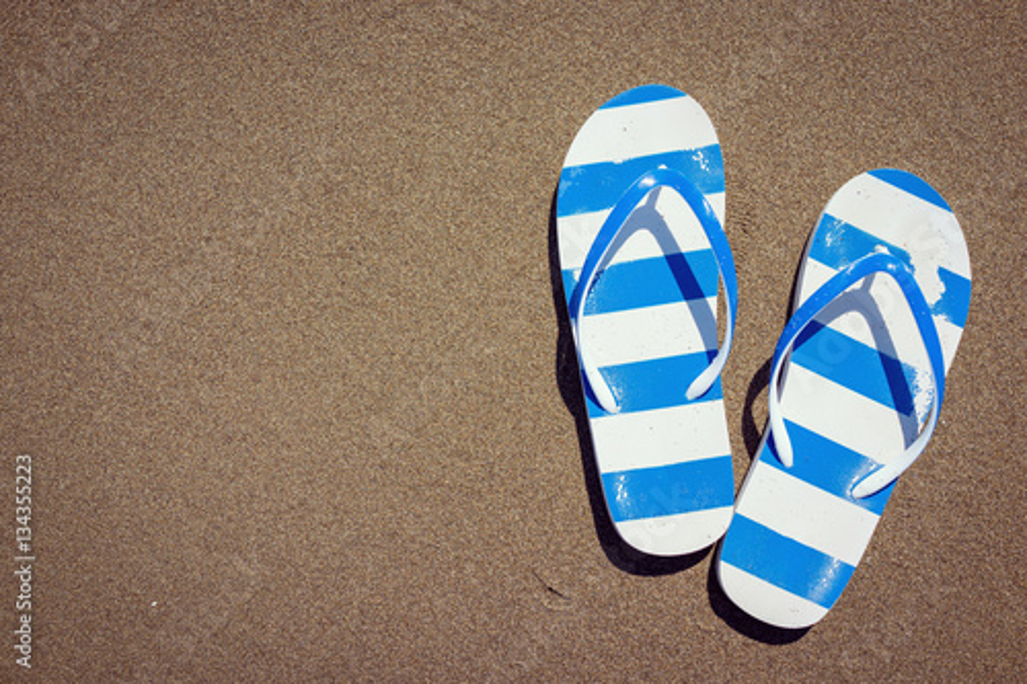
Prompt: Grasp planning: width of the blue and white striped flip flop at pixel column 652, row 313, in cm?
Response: Probably around 9.4 centimetres.

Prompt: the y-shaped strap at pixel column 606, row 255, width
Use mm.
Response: Approximately 82 millimetres.

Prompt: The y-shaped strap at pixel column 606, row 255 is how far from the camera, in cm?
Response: It's about 39.9 centimetres away.

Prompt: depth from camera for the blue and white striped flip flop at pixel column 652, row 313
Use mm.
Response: Roughly 402 millimetres.

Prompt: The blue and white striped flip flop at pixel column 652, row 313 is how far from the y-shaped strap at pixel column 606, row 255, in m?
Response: It's about 0.042 metres.

